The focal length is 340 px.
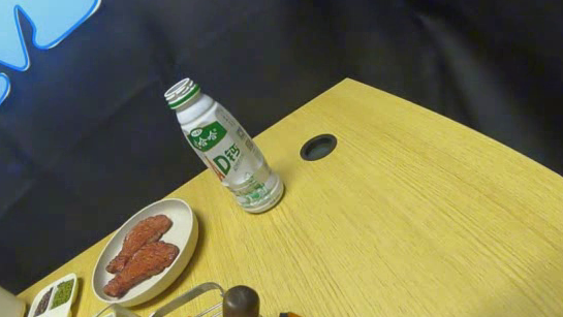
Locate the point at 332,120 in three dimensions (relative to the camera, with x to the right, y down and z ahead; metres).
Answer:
(0.080, -0.069, 0.525)

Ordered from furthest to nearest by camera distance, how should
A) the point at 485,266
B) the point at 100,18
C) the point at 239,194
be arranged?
the point at 100,18 → the point at 239,194 → the point at 485,266

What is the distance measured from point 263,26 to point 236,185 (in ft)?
1.143

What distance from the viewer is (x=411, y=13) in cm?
59.0

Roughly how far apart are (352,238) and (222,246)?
0.162 m

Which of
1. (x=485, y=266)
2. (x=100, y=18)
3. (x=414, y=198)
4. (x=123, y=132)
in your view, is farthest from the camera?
(x=123, y=132)

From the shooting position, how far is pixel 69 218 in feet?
1.930

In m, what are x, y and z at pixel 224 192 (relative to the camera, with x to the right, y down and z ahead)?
(-0.083, 0.057, 0.491)

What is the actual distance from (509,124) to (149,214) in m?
0.715

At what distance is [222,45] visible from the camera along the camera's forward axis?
0.546 m

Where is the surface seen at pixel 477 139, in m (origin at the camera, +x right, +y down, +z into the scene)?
(0.218, -0.028, 0.331)

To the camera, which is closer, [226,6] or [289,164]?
[289,164]

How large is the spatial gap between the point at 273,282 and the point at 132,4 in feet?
1.727

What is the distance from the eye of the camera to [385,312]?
0.722ft

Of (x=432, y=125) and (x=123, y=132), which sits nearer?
(x=432, y=125)

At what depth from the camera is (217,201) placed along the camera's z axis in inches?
18.88

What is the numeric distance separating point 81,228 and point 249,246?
45.2cm

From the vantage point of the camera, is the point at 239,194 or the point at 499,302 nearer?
the point at 499,302

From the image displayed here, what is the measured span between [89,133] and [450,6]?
0.715 metres

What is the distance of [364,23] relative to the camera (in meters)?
0.589

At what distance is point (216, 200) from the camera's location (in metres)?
0.484

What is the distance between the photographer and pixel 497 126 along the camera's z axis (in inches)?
23.99

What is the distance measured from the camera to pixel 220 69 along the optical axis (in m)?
0.560
